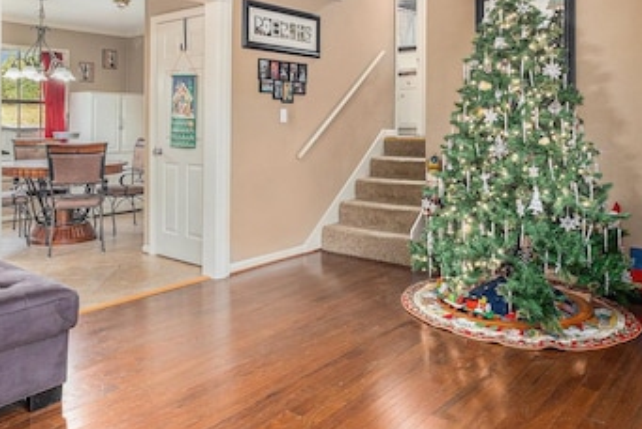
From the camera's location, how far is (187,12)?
14.3 feet

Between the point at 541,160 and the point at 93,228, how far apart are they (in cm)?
439

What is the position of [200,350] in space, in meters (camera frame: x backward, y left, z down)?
(-2.94, 0.61, 0.67)

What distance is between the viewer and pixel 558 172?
3136mm

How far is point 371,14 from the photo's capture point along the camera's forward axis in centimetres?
552

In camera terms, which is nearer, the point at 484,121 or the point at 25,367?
the point at 25,367

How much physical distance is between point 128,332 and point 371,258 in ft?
7.37

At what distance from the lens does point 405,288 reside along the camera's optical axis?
4.01m

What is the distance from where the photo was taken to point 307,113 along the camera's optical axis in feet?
16.1

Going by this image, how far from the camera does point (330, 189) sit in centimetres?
525

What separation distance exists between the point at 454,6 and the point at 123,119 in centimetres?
523

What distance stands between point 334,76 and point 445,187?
84.9 inches

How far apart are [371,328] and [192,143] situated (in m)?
2.19

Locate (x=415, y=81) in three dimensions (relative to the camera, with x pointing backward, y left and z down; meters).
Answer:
(-6.69, -1.16, -1.65)

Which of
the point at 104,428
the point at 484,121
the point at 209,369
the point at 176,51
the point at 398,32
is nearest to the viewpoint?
the point at 104,428

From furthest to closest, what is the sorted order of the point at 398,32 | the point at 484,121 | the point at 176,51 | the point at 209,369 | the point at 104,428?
the point at 398,32 → the point at 176,51 → the point at 484,121 → the point at 209,369 → the point at 104,428

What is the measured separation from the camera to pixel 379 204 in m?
5.17

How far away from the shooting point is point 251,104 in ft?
14.3

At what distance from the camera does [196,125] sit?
4.44 meters

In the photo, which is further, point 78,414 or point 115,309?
point 115,309

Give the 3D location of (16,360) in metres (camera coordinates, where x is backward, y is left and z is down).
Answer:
(-2.21, 1.17, 0.54)

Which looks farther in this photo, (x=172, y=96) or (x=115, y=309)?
(x=172, y=96)

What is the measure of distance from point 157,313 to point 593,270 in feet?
8.64
